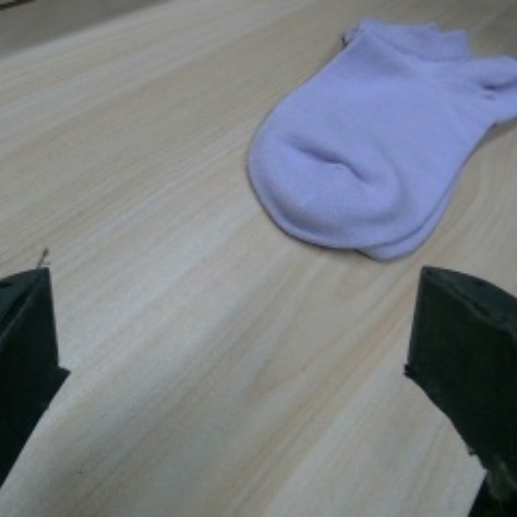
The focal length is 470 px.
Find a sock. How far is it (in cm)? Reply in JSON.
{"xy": [386, 134], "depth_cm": 21.3}
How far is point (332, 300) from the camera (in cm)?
16.3
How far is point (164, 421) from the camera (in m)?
0.128
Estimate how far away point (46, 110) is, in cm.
18.6
